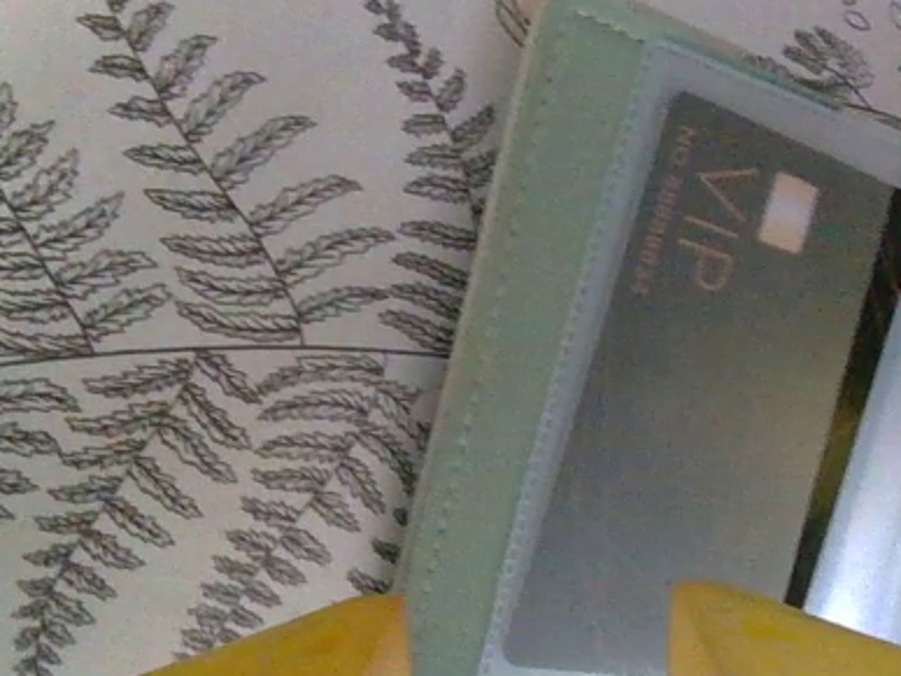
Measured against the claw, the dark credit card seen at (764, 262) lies right.
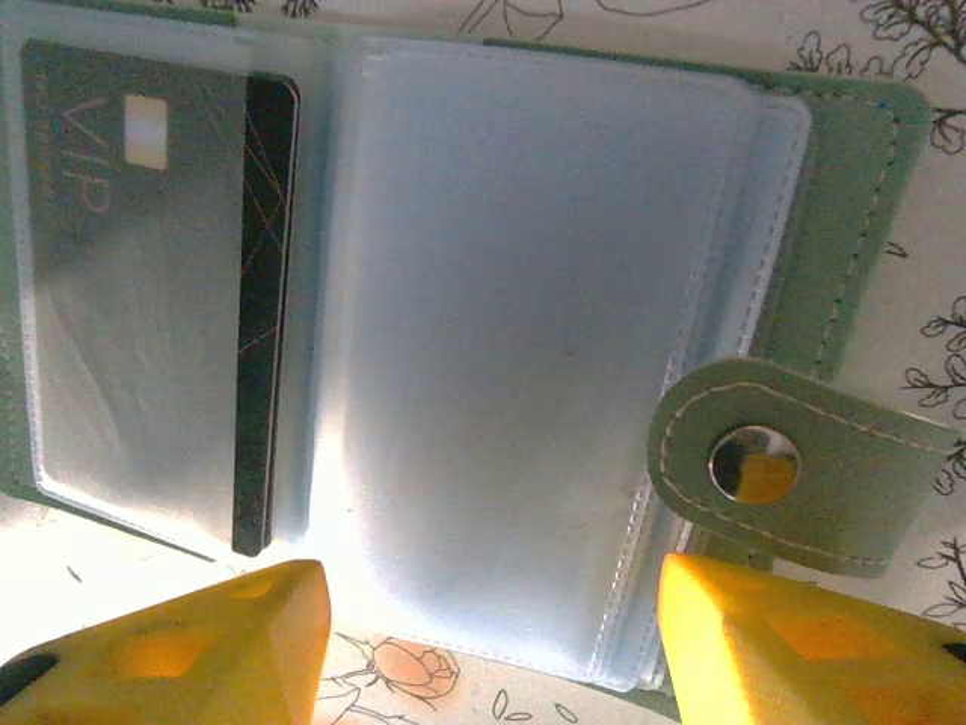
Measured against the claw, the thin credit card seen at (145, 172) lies left.
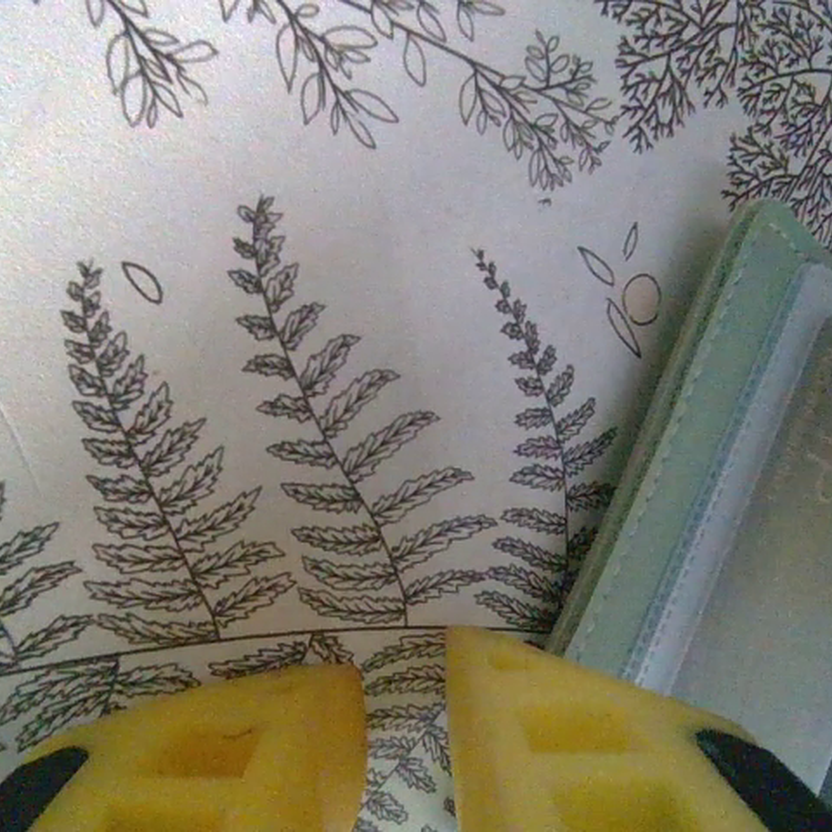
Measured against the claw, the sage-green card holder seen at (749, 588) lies right.
